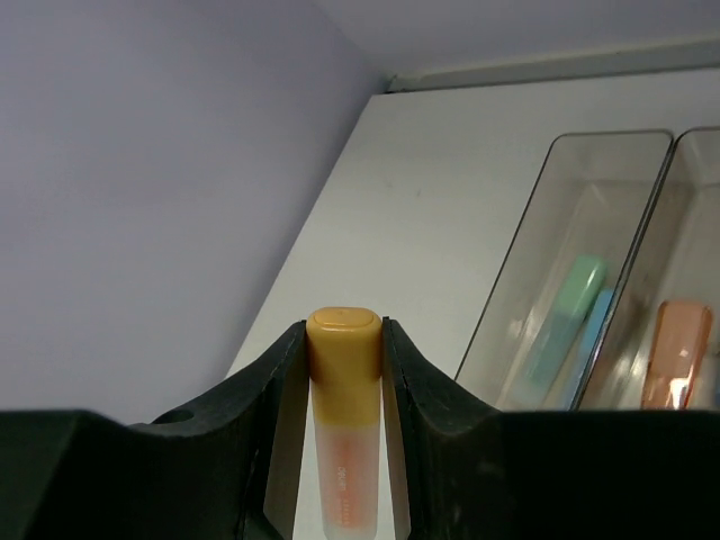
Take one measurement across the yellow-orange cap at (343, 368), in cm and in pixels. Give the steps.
True size ≈ 3.6 cm
Edges: (343, 307), (343, 424)
Apparent size = 424 - 307 = 117 px
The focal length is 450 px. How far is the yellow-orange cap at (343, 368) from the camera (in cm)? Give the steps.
Distance from the camera = focal length × true size / apparent size = 450 × 3.6 / 117 = 13.8 cm
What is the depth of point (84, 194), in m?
0.48
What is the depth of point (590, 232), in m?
0.33
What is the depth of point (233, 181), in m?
0.57
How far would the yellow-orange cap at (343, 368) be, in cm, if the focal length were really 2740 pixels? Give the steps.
Distance from the camera = focal length × true size / apparent size = 2740 × 3.6 / 117 = 84.3 cm
